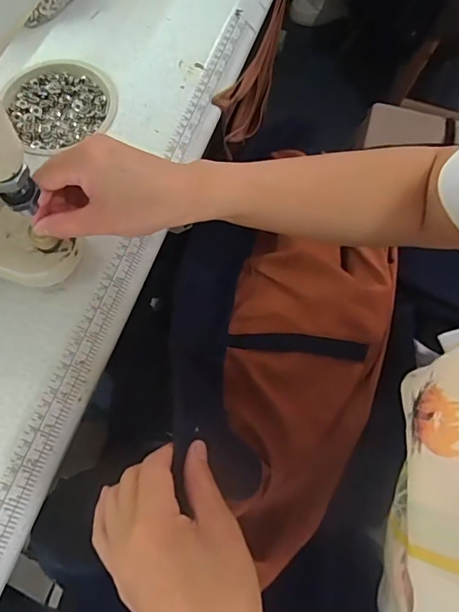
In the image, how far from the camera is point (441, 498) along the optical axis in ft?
0.845

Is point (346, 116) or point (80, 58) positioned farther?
point (346, 116)

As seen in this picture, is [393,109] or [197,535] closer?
[197,535]

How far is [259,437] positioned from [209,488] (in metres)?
0.127

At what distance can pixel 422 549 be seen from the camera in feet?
0.845

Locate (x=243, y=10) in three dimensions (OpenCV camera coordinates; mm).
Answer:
(16, -333, 491)

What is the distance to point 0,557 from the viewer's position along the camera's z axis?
13.06 inches

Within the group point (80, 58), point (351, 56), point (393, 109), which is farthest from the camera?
point (351, 56)

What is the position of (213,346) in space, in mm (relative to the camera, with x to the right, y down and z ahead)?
(-20, 37, 477)

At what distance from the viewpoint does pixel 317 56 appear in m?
1.227

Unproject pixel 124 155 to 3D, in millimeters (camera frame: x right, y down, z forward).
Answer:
(-74, -105, 307)

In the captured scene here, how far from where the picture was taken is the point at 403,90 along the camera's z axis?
121.6 centimetres

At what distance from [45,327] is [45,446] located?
0.088 m

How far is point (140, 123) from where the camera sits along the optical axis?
0.431 metres

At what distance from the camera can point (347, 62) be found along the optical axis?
1.208 meters

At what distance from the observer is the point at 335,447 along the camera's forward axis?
17.80 inches

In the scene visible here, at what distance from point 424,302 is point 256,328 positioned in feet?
0.661

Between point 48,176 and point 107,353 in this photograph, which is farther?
point 107,353

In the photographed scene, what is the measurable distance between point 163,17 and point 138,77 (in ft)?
0.284

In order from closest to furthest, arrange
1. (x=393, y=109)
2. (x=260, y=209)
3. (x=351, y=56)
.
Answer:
(x=260, y=209)
(x=393, y=109)
(x=351, y=56)

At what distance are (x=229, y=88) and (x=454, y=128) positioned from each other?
0.512 meters

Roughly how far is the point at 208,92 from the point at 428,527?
0.397 meters

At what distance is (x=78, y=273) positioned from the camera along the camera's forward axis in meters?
0.377
